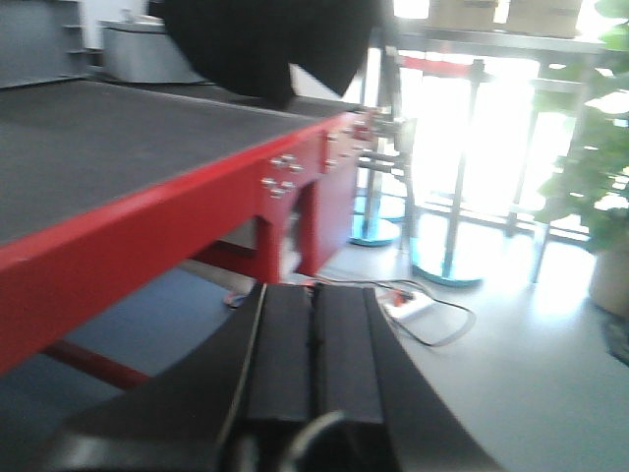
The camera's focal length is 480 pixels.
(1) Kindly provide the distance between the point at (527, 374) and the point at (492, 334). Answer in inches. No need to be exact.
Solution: about 8 in
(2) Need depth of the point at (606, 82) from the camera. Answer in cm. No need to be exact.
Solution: about 156 cm
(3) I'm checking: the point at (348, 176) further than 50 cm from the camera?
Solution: yep
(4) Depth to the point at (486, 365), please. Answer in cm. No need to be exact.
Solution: about 148 cm
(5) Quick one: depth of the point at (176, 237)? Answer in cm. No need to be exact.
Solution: about 61 cm
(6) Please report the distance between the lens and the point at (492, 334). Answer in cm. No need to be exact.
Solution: about 162 cm
